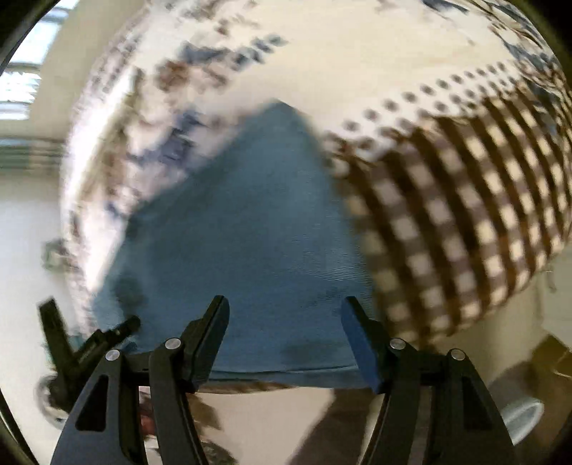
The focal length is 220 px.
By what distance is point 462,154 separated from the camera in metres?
0.13

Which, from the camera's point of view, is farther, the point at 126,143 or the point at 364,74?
the point at 126,143

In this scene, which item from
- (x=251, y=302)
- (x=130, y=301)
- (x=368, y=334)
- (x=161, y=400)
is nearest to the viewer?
(x=161, y=400)

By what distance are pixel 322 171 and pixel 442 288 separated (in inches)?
5.58

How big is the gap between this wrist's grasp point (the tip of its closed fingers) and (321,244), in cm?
6.5

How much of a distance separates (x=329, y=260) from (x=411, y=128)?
137 mm

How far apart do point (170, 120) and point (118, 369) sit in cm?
34.1

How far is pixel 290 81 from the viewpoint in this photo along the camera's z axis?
0.623 feet

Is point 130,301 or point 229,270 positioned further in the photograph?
point 130,301

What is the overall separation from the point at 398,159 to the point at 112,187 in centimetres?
50.9

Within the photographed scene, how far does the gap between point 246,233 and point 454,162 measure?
0.649ft

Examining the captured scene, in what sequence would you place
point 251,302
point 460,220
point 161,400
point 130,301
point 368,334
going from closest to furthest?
point 161,400, point 368,334, point 460,220, point 251,302, point 130,301

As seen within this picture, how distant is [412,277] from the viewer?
0.519 ft

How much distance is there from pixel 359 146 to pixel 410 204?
0.215ft

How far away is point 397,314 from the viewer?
16.4 centimetres

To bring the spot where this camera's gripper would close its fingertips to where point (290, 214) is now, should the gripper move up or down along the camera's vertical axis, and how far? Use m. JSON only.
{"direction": "up", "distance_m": 0.060}

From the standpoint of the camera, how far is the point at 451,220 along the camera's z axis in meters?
0.14

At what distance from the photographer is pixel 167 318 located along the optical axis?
25.7 centimetres

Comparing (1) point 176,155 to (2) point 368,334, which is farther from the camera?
(1) point 176,155

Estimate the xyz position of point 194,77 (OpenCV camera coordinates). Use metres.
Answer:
(-0.139, -0.256, 0.250)

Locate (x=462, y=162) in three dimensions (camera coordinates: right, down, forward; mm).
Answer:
(150, -68, 131)

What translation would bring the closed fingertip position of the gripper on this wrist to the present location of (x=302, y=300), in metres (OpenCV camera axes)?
(0.015, 0.013, 0.054)

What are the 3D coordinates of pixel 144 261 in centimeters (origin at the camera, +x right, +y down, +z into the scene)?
(-20.1, 2.7, 27.1)

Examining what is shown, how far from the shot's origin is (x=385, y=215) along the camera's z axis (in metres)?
0.17

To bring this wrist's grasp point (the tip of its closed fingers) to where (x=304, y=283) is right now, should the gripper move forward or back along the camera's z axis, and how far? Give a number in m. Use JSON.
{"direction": "forward", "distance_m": 0.053}

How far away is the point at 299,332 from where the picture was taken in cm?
18.8

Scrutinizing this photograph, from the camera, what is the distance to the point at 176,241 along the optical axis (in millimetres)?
237
